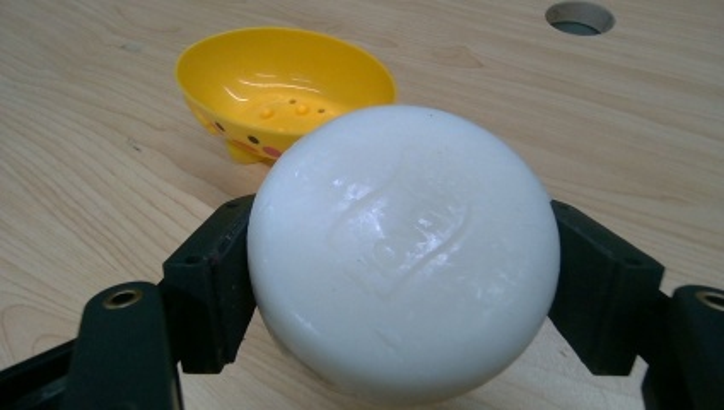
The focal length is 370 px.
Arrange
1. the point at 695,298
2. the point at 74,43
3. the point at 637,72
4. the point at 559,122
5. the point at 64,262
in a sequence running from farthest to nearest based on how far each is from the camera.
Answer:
the point at 74,43 → the point at 637,72 → the point at 559,122 → the point at 64,262 → the point at 695,298

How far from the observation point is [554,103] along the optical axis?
0.238 meters

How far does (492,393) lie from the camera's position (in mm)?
148

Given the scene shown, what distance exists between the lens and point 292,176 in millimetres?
79

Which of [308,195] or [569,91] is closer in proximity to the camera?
[308,195]

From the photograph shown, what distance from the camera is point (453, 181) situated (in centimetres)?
7.8

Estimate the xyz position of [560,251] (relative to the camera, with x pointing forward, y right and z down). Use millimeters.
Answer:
(83, 45, 10)

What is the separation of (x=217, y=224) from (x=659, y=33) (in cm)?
34.2

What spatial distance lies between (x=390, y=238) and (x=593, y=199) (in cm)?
17.0

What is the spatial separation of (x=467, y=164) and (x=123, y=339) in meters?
0.070

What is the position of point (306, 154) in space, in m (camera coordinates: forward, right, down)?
(0.082, -0.012, -0.011)

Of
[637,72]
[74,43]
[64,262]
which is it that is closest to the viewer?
[64,262]

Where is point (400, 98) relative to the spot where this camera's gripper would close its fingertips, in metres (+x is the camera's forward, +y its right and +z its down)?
(0.139, 0.018, -0.081)

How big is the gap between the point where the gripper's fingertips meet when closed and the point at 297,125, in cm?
12.1

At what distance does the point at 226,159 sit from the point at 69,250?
98 mm

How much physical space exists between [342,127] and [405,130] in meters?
0.014

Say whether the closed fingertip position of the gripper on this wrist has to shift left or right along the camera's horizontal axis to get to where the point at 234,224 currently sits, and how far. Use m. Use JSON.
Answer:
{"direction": "left", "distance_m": 0.037}

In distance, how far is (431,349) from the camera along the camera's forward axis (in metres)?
0.065

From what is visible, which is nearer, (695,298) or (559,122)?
(695,298)

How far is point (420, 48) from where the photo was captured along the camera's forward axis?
11.13 inches

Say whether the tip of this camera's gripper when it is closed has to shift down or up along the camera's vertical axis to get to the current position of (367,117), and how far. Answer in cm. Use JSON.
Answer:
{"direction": "up", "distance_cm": 2.9}

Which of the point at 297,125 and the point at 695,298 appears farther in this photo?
the point at 297,125

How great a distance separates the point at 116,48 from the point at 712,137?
1.436 ft

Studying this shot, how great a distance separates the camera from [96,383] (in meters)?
0.049

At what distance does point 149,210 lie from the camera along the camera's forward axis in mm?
215

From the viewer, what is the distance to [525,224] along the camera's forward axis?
76 millimetres

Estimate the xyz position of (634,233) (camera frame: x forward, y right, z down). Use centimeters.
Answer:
(18.2, 13.6, 1.3)
